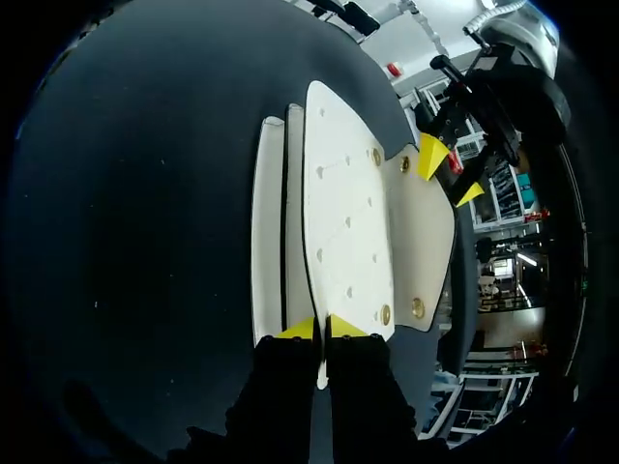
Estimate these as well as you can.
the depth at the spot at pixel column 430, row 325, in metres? about 0.156m
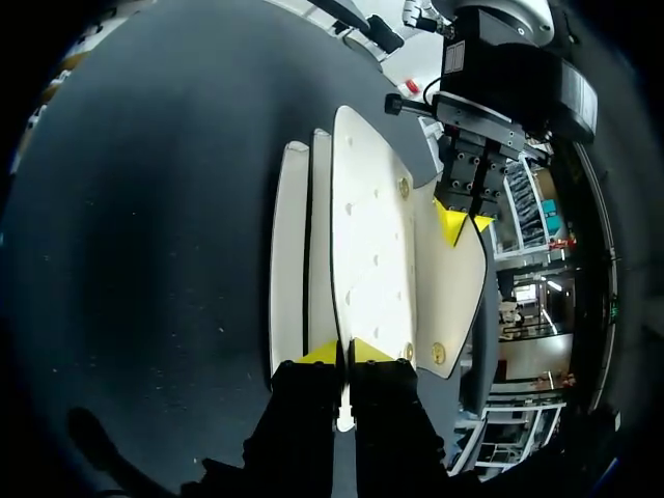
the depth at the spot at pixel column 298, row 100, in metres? about 0.193m
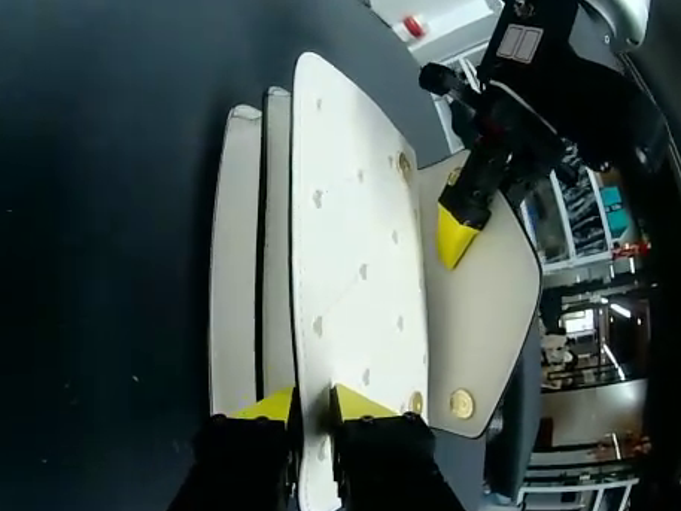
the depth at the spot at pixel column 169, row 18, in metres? about 0.144m
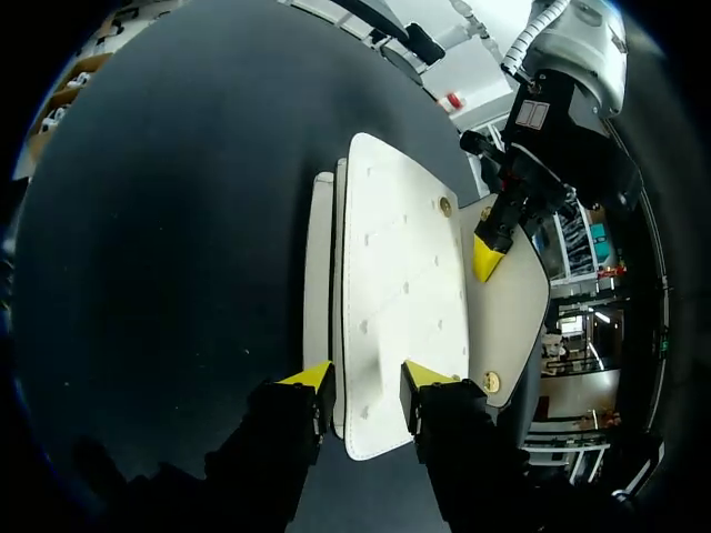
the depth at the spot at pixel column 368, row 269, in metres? about 0.121m
